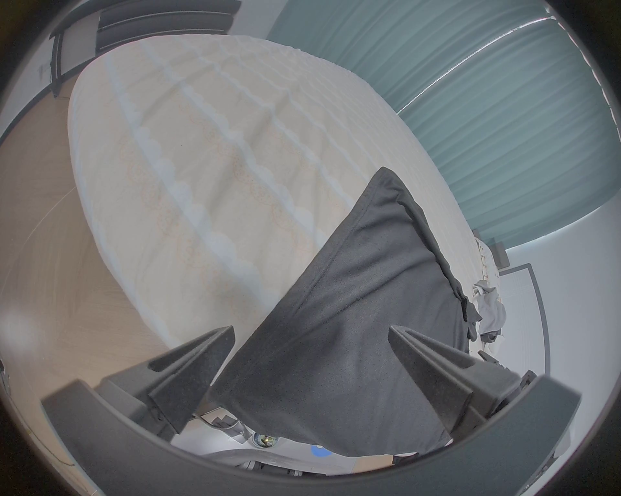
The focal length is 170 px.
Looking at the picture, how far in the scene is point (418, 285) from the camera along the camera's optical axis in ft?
0.77

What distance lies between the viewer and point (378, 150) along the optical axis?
0.34 metres

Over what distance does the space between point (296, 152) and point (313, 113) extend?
131 mm

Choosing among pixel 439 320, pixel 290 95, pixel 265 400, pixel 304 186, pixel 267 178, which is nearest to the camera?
pixel 265 400

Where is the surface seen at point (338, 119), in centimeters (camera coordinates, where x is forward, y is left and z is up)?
(28.4, -5.6, 25.9)

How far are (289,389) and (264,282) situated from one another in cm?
8.7

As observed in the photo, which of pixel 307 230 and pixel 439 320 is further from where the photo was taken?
pixel 439 320

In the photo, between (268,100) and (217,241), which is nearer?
(217,241)

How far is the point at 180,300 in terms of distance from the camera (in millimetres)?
93

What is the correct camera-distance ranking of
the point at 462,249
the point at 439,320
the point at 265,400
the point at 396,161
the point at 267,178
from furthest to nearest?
the point at 462,249, the point at 396,161, the point at 439,320, the point at 267,178, the point at 265,400

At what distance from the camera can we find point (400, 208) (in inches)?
10.71

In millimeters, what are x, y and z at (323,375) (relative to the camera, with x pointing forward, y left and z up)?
(121, -12, -107)

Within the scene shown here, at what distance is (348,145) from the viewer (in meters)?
0.26

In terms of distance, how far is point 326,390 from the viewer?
4.61 inches

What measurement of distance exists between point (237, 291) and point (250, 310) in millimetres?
17

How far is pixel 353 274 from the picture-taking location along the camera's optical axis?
0.17 meters

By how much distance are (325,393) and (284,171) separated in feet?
0.71

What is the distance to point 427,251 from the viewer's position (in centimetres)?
29.0

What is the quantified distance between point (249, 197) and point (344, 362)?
17.0 cm

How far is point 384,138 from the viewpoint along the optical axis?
0.41 metres

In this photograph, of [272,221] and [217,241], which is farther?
[272,221]

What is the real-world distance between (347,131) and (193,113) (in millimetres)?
270

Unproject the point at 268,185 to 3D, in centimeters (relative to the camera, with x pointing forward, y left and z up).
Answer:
(15.3, 3.9, 6.0)
